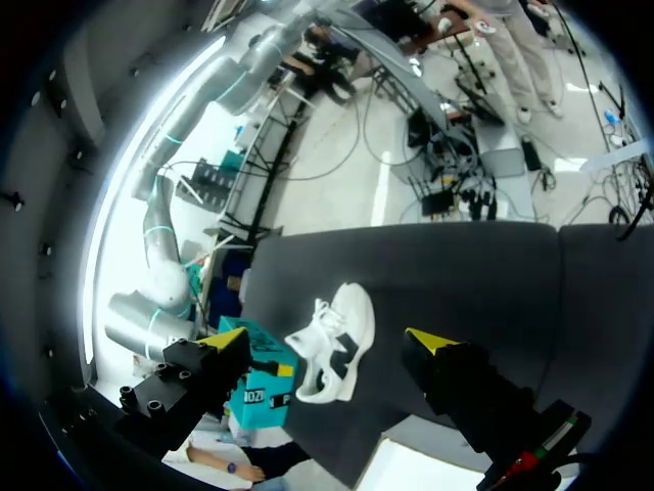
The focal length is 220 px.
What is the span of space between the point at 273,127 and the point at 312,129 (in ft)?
3.045

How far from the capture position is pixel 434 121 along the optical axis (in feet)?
2.617

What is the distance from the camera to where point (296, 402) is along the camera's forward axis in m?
0.543

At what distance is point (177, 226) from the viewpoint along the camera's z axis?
2.531m

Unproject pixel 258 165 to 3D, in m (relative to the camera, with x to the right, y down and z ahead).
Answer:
(-1.174, -1.443, 3.315)

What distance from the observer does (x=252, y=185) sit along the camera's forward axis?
129.29 inches

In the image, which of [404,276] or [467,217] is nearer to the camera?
[404,276]

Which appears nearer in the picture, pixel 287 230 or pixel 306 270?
pixel 306 270

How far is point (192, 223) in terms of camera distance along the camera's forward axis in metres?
2.678

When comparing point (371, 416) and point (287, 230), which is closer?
point (371, 416)

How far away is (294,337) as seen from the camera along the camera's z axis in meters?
0.395

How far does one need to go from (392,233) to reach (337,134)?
94.64 inches

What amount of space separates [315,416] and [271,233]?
2.643 meters

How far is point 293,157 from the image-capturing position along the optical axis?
3.210m

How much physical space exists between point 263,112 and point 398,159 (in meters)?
2.917

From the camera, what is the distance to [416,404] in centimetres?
30.7

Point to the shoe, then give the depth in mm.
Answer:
(332, 353), 403 mm

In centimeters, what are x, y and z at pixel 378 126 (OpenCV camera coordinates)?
(51.5, -125.3, 187.7)
